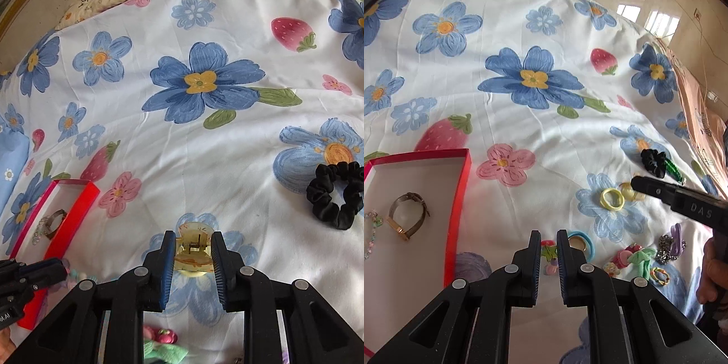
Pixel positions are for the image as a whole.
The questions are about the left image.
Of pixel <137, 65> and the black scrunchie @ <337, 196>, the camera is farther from pixel <137, 65>.
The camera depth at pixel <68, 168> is 42.9 cm.
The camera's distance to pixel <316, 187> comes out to 13.4 cm.
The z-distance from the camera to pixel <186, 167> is 23.7 cm.
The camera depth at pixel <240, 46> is 34.5 cm.
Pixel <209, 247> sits 12.3 cm from the camera.
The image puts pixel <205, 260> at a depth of 12.5 cm.
